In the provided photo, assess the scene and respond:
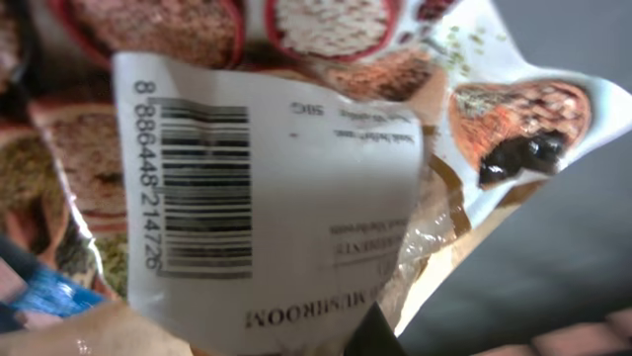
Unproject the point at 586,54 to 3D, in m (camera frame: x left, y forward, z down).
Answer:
(-0.104, 0.123, -0.048)

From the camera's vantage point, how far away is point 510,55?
119 millimetres

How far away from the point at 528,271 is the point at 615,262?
3.7 cm

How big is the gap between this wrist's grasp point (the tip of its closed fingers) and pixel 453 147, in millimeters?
81

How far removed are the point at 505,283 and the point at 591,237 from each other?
0.04 m

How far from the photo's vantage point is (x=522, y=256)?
0.16 m

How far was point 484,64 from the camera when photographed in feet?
0.39

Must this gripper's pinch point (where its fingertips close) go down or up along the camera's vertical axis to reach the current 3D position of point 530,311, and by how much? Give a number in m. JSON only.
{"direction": "down", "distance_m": 0.035}

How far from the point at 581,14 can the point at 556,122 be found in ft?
0.13

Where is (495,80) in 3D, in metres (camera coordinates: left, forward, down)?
(-0.068, 0.122, -0.038)

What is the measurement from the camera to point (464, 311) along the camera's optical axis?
0.17 metres

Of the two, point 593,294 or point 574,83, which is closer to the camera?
point 574,83

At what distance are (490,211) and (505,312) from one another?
0.07 meters

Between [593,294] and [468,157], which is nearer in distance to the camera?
[468,157]

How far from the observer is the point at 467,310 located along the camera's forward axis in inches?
6.66

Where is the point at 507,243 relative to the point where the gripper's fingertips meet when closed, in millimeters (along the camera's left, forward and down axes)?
(-94, 61, -2)

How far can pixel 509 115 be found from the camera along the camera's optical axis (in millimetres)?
124

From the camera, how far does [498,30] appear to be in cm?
11.7

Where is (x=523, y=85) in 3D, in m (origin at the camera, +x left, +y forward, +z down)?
(-0.079, 0.122, -0.036)

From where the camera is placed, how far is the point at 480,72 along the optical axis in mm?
121

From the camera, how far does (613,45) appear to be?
0.12 meters

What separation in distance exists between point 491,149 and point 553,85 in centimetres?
3.2

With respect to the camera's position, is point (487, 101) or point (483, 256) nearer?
point (487, 101)
